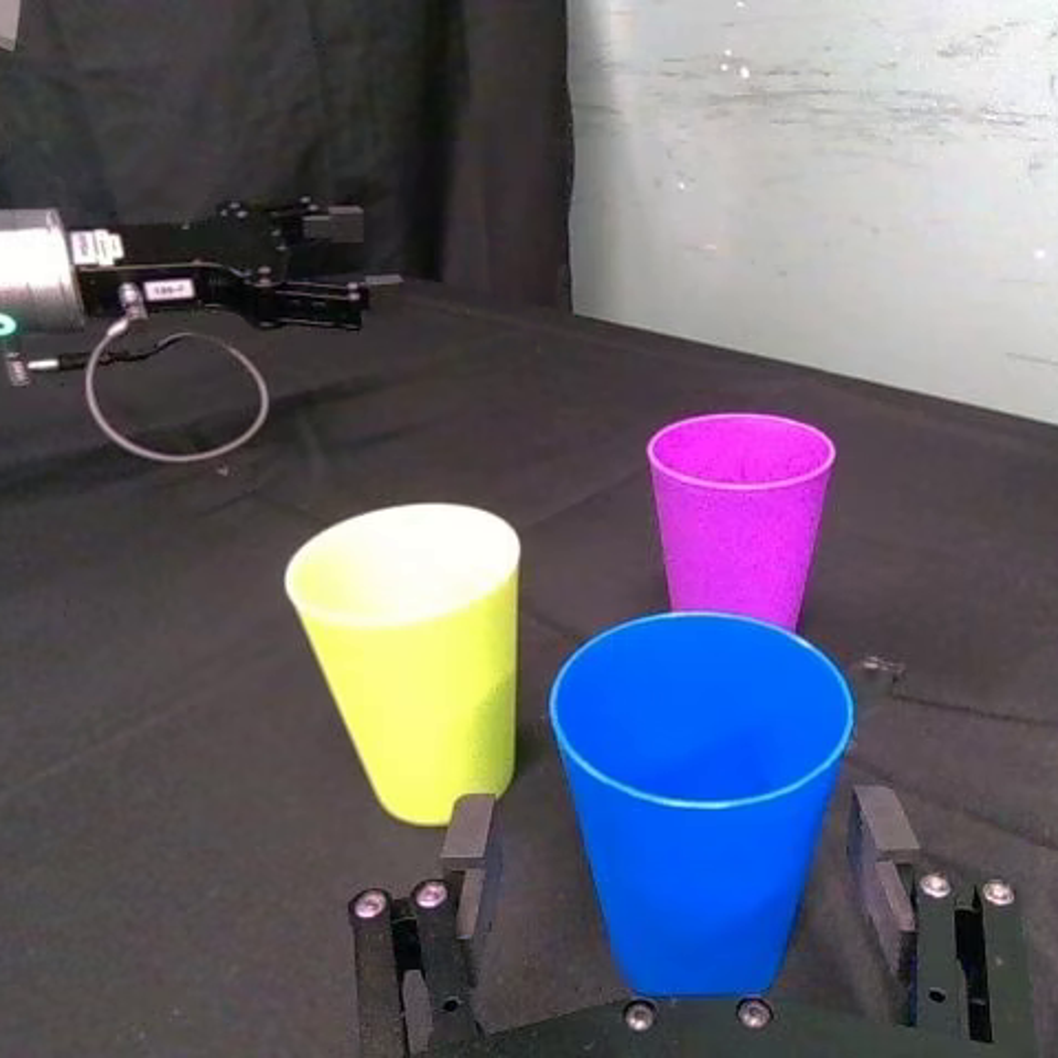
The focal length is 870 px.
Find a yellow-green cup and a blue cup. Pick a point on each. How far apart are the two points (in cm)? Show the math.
Yellow-green cup: pixel (402, 594), depth ≈ 26.9 cm
Blue cup: pixel (702, 726), depth ≈ 22.7 cm
Offset in the image plane ≈ 9.4 cm
Depth offset = 26.9 - 22.7 = 4.2 cm
Distance = √(offset in the image plane² + depth offset²) = √(9.4² + 4.2²) = 10.3 cm
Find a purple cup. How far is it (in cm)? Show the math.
Pixel: (721, 567)
Edge pixels: (655, 500), (815, 528)
Apparent size = √((815 - 655)² + (528 - 500)²) = 162 px
Actual size ≈ 5.4 cm
Depth = focal length × actual size / apparent size = 870 × 5.4 / 162 = 29.0 cm
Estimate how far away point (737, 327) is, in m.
0.975
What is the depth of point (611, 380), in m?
0.608
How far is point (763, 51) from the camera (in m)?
0.833
